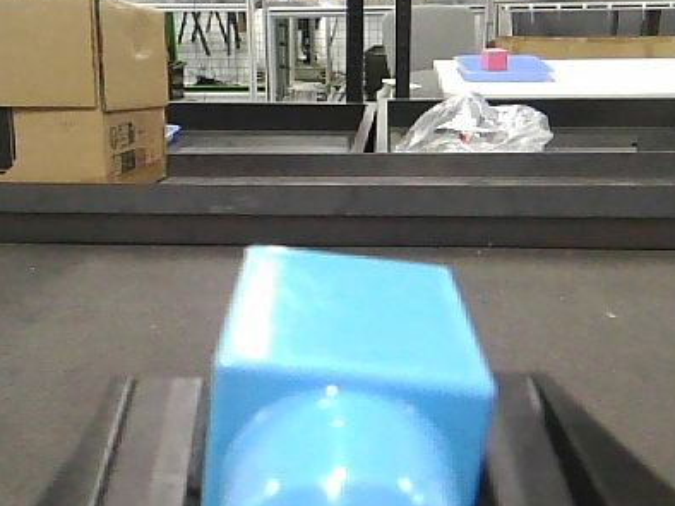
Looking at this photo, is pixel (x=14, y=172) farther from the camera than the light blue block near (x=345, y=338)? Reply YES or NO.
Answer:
YES
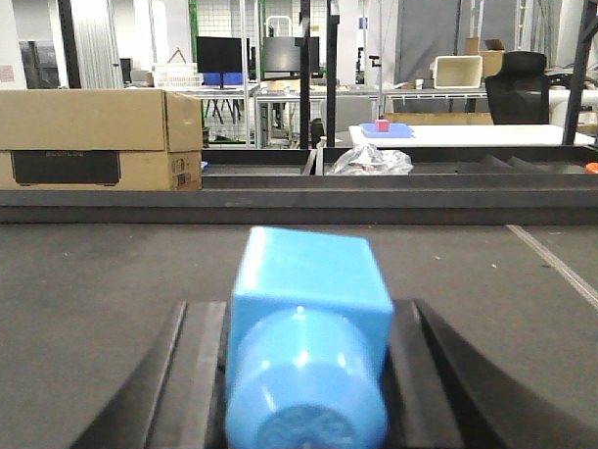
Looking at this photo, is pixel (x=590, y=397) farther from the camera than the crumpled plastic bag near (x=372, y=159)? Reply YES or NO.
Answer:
NO
